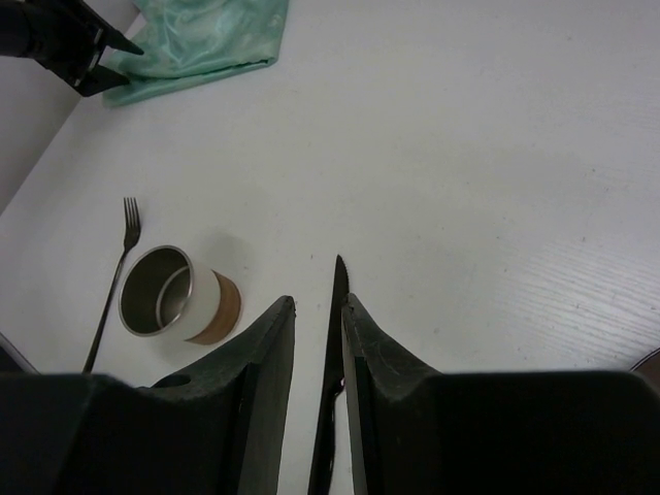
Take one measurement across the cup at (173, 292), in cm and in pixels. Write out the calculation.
Physical size ~ 10.3 cm
Edge pixels: (123, 287), (241, 301)
Size in the image = sqrt((241 - 123)**2 + (301 - 287)**2) = 119 px
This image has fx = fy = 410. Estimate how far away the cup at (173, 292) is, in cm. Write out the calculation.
Depth = focal length * physical size / size in the image = 410 * 10.3 / 119 = 35.5 cm
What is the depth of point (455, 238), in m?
0.339
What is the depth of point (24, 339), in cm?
49.7
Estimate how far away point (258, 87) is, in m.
0.495
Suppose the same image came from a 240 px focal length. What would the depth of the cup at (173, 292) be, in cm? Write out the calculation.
Depth = focal length * physical size / size in the image = 240 * 10.3 / 119 = 20.8 cm
